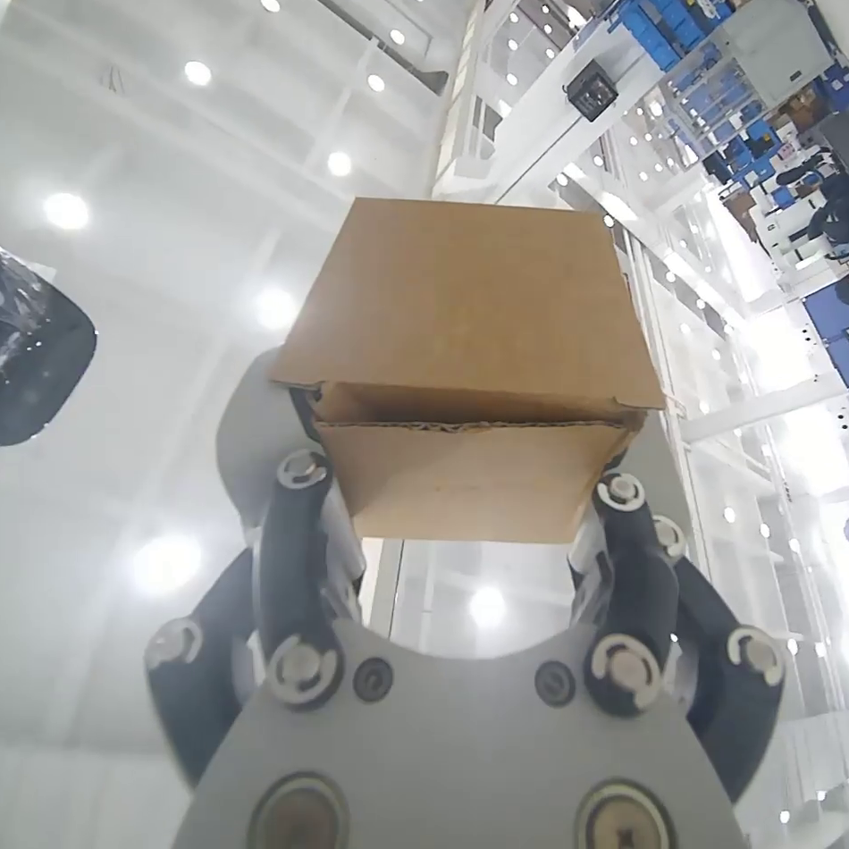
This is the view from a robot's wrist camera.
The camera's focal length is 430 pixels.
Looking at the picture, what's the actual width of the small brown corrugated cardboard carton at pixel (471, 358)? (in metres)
0.082 m
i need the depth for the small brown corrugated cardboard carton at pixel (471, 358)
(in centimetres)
9.2 cm
